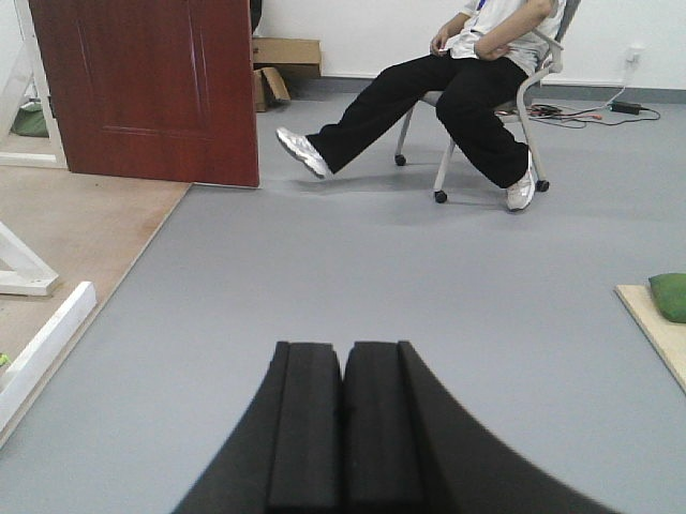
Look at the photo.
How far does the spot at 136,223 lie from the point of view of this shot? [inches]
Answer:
79.4 inches
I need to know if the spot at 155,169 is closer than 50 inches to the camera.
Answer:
nope
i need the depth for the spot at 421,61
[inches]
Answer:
86.4 inches
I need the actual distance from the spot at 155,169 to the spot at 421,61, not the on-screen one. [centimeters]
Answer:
122.6 centimeters
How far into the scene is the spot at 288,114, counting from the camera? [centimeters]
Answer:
333.5 centimeters
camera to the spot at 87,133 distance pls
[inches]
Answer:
90.3 inches
